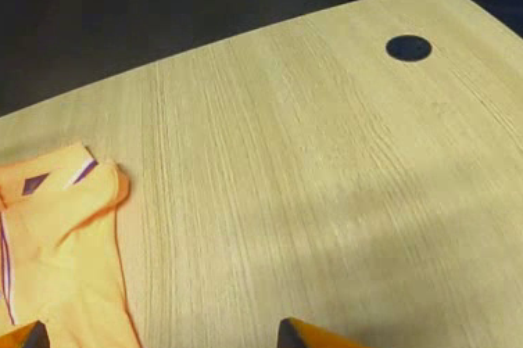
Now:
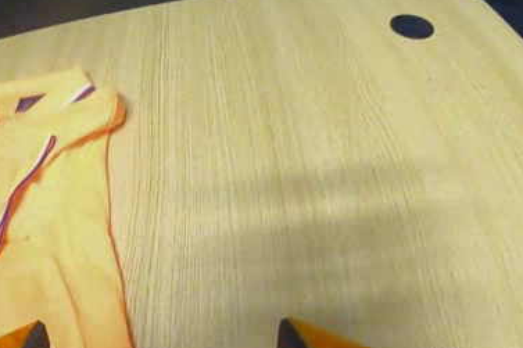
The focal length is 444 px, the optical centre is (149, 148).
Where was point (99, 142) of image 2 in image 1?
[106, 219]
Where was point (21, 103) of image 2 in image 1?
[27, 184]
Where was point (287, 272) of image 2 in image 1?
hidden
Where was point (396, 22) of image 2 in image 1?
[392, 46]
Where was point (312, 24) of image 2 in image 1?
[306, 61]
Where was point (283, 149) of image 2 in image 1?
[292, 202]
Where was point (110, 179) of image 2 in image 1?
[121, 255]
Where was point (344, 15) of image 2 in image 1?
[338, 47]
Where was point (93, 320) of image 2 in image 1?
out of view
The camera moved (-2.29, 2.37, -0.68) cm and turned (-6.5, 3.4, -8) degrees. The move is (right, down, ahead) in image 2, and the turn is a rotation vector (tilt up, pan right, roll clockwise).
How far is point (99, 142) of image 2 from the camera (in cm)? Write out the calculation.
In image 1: (106, 219)
Lens distortion: too large to triangulate
Depth ~ 42.6 cm
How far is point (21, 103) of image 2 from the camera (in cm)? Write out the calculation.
In image 1: (27, 184)
Lens distortion: too large to triangulate
Depth ~ 51.1 cm
